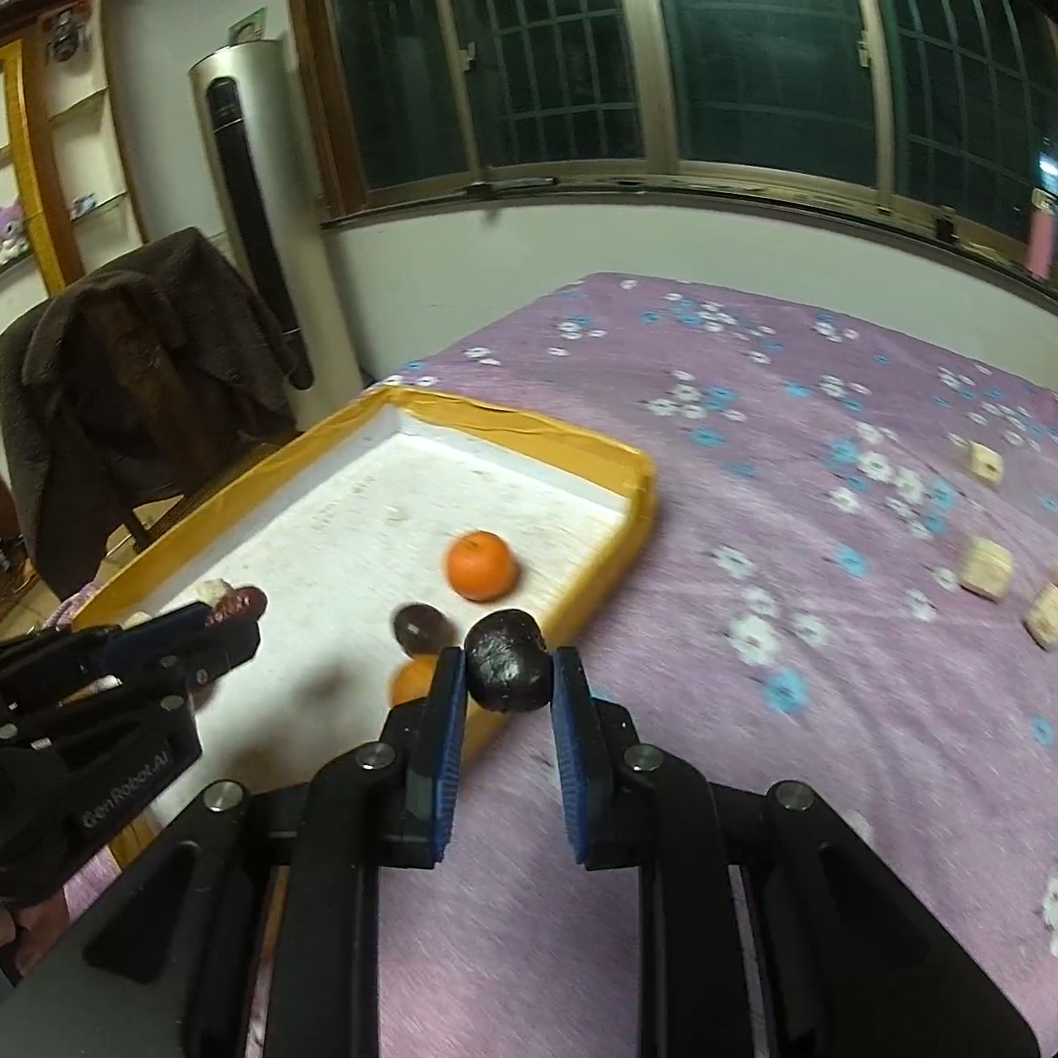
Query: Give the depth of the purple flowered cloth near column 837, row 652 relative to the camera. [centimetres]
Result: 18.8
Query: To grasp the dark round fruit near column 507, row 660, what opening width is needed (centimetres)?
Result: 1.9
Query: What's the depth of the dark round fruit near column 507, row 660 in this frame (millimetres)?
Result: 107
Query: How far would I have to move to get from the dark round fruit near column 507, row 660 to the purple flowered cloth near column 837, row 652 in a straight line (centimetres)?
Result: 17.3
